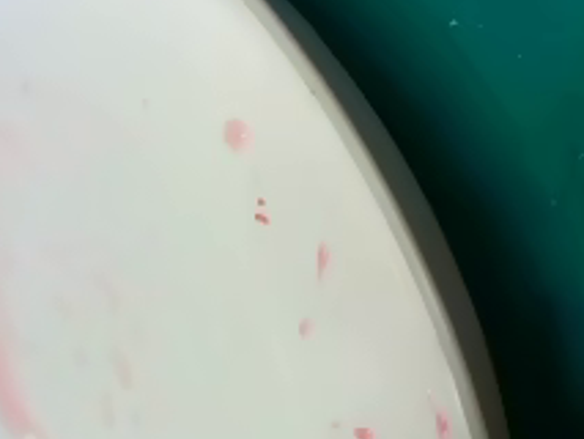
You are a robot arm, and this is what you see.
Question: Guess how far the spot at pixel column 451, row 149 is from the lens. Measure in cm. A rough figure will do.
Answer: 10 cm

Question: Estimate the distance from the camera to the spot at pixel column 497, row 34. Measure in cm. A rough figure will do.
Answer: 10 cm

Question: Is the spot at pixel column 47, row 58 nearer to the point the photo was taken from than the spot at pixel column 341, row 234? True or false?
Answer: false

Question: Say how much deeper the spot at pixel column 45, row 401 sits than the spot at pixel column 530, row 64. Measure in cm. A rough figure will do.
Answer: 5 cm

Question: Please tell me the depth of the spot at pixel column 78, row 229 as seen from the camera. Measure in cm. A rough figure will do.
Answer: 13 cm

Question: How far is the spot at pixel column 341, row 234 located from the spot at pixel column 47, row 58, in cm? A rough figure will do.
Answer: 5 cm

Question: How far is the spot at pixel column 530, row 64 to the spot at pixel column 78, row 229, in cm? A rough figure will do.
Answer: 7 cm

